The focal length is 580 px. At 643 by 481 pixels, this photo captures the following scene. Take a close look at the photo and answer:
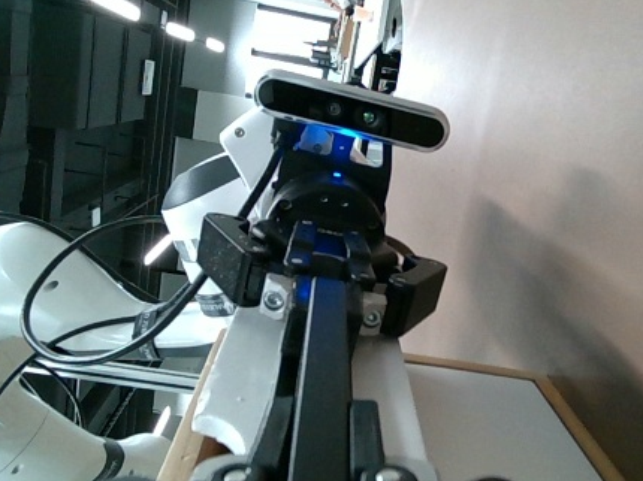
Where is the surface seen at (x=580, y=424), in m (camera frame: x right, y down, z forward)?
(0.137, 0.098, 0.298)

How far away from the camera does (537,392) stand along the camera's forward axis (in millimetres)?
329

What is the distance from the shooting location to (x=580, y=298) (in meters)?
0.333

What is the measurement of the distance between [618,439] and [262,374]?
7.27 inches

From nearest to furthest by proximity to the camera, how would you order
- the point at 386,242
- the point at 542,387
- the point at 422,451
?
the point at 422,451 < the point at 386,242 < the point at 542,387

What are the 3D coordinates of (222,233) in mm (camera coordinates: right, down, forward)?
(-47, -3, 282)

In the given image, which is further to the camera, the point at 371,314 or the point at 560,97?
the point at 560,97

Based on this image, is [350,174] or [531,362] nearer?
[350,174]

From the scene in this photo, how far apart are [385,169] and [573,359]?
0.160 metres

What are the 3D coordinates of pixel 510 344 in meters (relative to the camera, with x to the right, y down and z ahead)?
(0.144, 0.079, 0.432)

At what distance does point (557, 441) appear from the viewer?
0.913ft

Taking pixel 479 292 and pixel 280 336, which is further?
pixel 479 292

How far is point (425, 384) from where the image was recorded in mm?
321

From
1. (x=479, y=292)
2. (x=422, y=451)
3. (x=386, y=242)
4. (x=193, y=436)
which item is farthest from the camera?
(x=479, y=292)

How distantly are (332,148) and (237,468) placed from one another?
0.692 ft

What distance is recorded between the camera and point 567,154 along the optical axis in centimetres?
37.8

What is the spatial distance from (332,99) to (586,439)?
214 mm

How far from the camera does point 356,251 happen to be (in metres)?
0.259

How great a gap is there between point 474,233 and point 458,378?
0.845 feet

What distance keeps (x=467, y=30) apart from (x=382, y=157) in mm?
482

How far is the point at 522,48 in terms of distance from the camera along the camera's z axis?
498 mm

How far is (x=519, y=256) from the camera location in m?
0.439

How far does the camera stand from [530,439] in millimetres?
277
